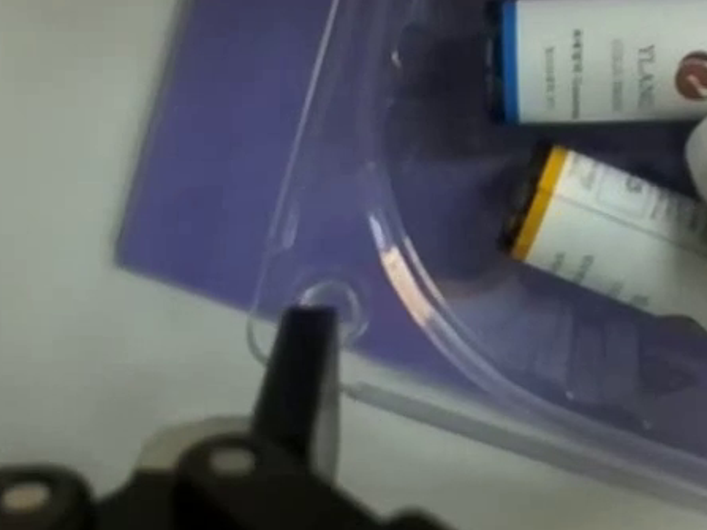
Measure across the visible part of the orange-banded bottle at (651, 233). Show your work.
Physical size: about 2.4 cm
Endpoints: (623, 304), (669, 190)
Size in pixels = sqrt((669 - 623)^2 + (304 - 190)^2) = 123 px
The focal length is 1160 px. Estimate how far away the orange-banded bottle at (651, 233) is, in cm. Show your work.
Distance = focal length * physical size / size in pixels = 1160 * 2.4 / 123 = 22.6 cm
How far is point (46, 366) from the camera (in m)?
0.26
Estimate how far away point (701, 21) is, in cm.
20.9
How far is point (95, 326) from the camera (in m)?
0.26
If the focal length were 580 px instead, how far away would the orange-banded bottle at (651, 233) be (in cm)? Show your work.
Distance = focal length * physical size / size in pixels = 580 * 2.4 / 123 = 11.3 cm
